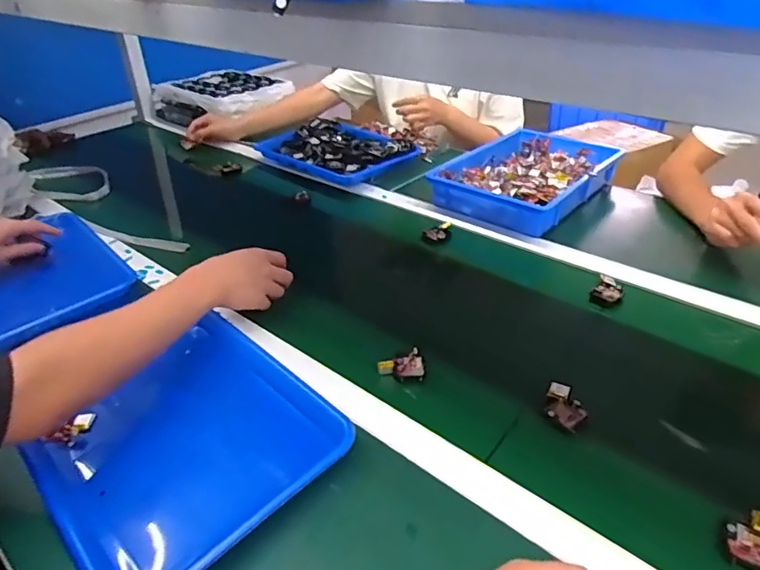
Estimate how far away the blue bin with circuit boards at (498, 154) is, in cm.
107.0
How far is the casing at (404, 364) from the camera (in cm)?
64.6
